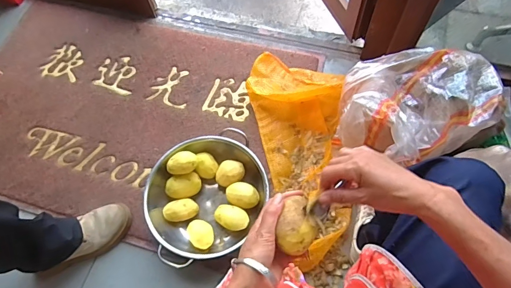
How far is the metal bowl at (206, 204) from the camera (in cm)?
97.0
